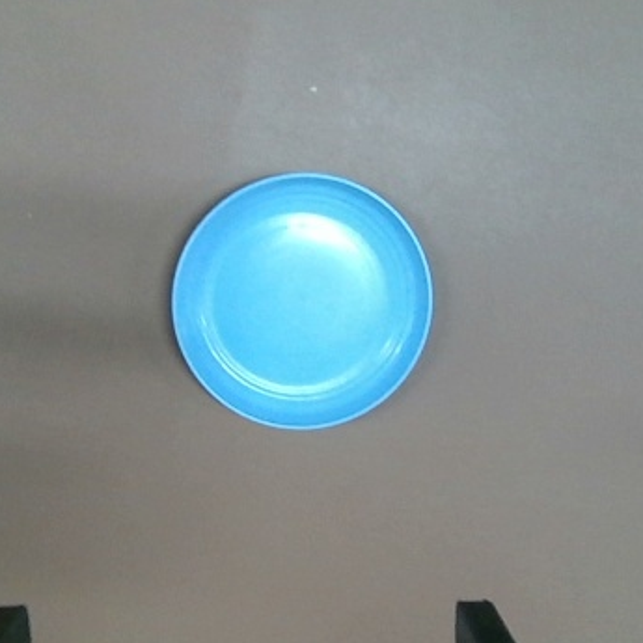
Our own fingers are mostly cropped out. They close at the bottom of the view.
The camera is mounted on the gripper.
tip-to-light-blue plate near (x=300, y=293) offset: 22 millimeters to the right, then 58 millimeters up, then 404 millimeters forward
